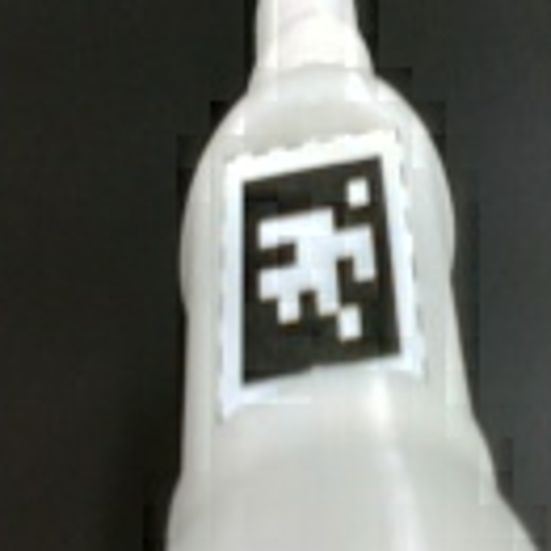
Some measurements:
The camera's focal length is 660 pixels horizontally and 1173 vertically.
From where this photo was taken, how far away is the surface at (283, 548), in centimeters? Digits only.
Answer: 6.4
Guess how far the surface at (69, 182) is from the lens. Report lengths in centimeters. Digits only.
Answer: 14.7
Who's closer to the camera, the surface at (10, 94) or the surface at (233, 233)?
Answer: surface at (233, 233)
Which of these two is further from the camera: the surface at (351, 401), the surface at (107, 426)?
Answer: surface at (107, 426)
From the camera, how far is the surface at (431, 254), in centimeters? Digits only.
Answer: 8.8
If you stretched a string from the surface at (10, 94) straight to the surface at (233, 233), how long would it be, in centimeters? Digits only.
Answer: 8.4
